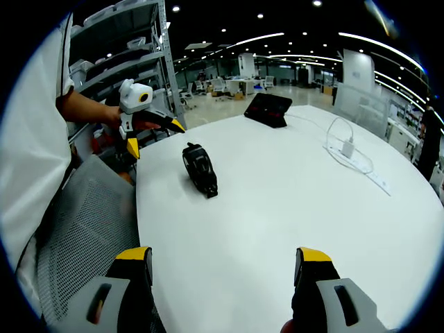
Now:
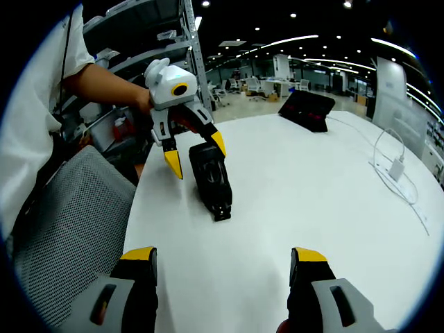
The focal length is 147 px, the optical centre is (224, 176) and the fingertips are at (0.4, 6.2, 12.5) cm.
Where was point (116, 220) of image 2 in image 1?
[124, 216]
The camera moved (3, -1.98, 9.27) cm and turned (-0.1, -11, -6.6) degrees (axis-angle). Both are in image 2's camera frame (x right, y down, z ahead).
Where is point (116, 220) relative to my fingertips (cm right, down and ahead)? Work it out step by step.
Match in image 1: (124, 216)
Lens distortion: too large to triangulate
Depth by eye ≈ 22.4 cm
Right of the camera ≈ -21.4 cm
Down from the camera ≈ 8.8 cm
From the fingertips = (right, down, depth) - fingertips = (-21.4, 8.8, 22.4) - (0.4, 6.2, 12.5) = (-21.8, 2.6, 9.9) cm
Is that point where the fingertips would close? no
